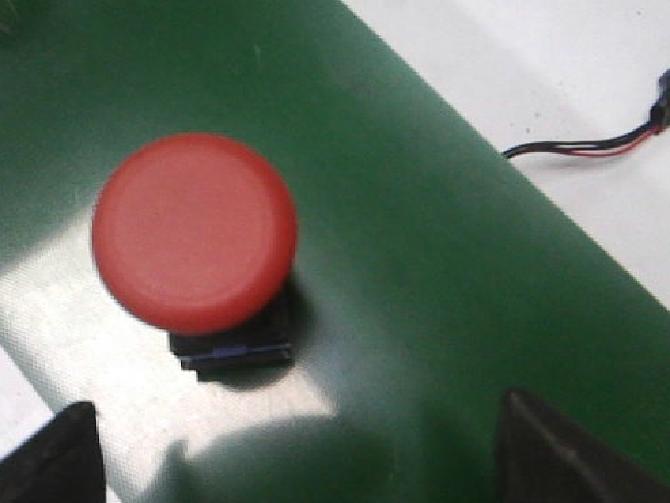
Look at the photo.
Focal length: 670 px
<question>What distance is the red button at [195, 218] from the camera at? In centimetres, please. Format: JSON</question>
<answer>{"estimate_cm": 12.1}</answer>
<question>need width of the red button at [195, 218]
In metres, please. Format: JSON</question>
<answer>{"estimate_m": 0.037}</answer>
